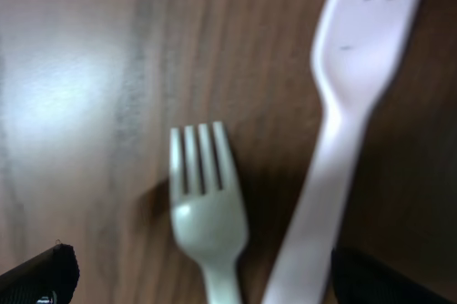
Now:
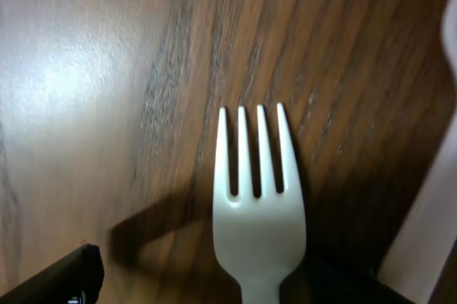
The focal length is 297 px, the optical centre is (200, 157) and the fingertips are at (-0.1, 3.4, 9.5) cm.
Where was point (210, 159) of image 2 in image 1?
[169, 167]
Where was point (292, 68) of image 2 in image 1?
[224, 95]
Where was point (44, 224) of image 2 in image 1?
[44, 228]
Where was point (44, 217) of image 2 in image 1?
[43, 222]
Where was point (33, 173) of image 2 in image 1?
[33, 187]
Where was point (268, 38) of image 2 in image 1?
[203, 74]
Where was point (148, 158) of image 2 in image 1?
[122, 169]
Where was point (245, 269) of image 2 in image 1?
[204, 252]
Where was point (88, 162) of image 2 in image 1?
[75, 176]
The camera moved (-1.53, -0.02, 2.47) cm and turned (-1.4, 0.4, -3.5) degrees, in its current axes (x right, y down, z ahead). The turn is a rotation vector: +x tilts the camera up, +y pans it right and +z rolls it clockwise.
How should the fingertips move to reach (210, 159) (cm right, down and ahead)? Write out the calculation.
In image 1: (169, 167)
Lens distortion: small
Without the rotation = (169, 167) rotated by (1.4, -0.4, 3.5) degrees = (167, 158)
Shift in x = 167 - 210 = -43 px
Pixels from centre = 167 - 200 = -33 px
Depth = (focal length * move right - pixels from centre * move ahead) / shift = (297 * (-1.53) - (-33) * 2.47) / (-43) = (-454.41 - (-81.51)) / (-43) = -372.9 / (-43) = 8.7 cm
Right of the camera = (x - centre x) * depth / focal length = (210 - 200) * 8.7 / 297 = 0.3 cm
Down from the camera = (y - centre y) * depth / focal length = (159 - 157) * 8.7 / 297 = 0.1 cm
Offset = (right, down, depth) - fingertips = (0.3, 0.1, 8.7) - (-0.1, 3.4, 9.5) = (0.4, -3.3, -0.8) cm
Is that point where the fingertips would close? no
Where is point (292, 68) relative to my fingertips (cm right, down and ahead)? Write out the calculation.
In image 1: (224, 95)
Lens distortion: small
Without the rotation = (224, 95) rotated by (1.4, -0.4, 3.5) degrees = (226, 89)
Shift in x = 226 - 292 = -66 px
Pixels from centre = 226 - 200 = 26 px
Depth = (focal length * move right - pixels from centre * move ahead) / shift = (297 * (-1.53) - 26 * 2.47) / (-66) = (-454.41 - 64.22) / (-66) = -518.63 / (-66) = 7.9 cm
Right of the camera = (x - centre x) * depth / focal length = (292 - 200) * 7.9 / 297 = 2.4 cm
Down from the camera = (y - centre y) * depth / focal length = (68 - 157) * 7.9 / 297 = -2.4 cm
Offset = (right, down, depth) - fingertips = (2.4, -2.4, 7.9) - (-0.1, 3.4, 9.5) = (2.5, -5.8, -1.6) cm
Is that point where the fingertips would close? no
